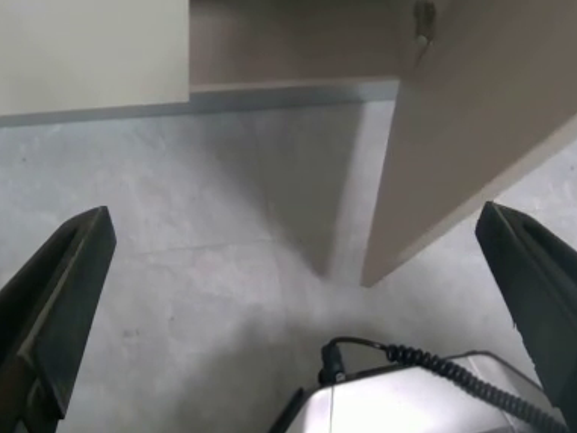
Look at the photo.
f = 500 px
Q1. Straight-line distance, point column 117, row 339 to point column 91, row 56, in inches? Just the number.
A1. 17.1

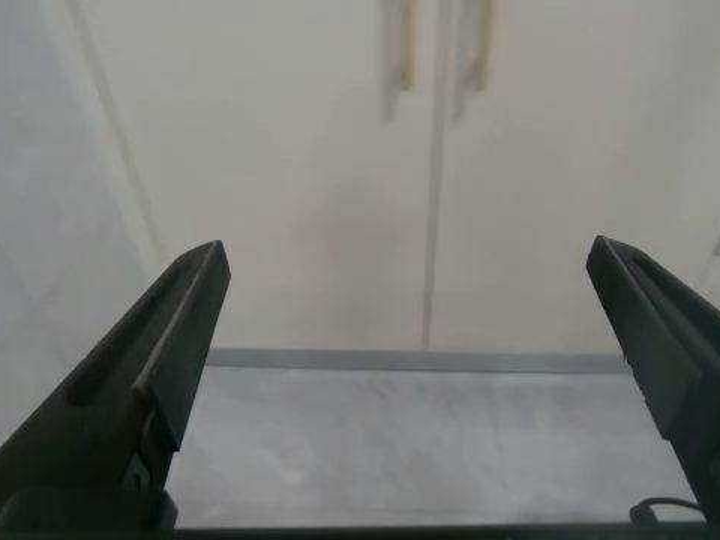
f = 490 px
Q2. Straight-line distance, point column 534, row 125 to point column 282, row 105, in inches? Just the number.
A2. 12.0

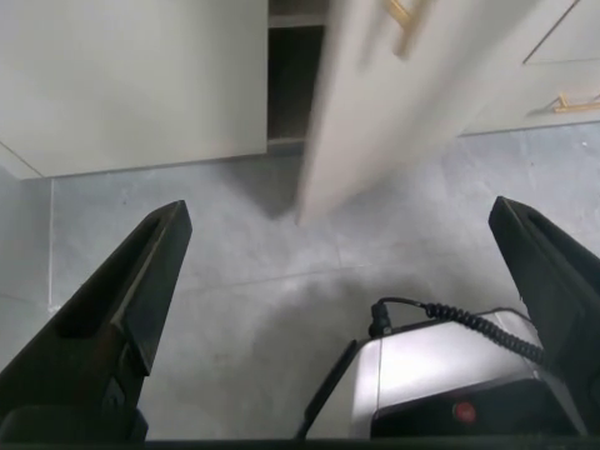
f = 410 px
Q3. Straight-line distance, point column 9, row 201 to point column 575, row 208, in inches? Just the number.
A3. 45.7

